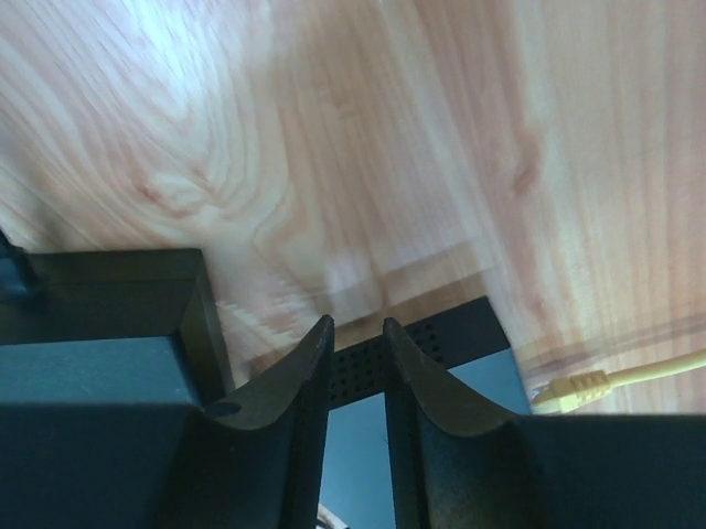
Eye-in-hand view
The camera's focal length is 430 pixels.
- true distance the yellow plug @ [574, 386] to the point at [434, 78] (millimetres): 136
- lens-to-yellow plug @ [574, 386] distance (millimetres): 175
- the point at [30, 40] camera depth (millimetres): 93
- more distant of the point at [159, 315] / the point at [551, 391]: point at [551, 391]
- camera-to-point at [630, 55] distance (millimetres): 109
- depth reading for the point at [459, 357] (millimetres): 144
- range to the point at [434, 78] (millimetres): 107
